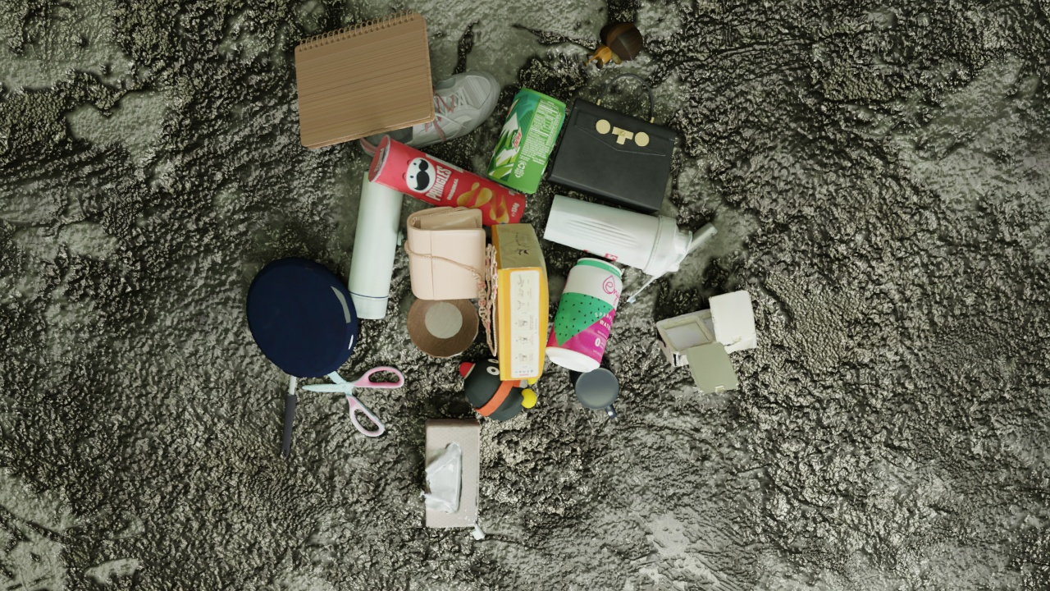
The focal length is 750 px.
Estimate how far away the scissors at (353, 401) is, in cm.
126.1
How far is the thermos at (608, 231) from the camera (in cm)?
118.5
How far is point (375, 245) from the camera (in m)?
1.150
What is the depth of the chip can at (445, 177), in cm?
113.7
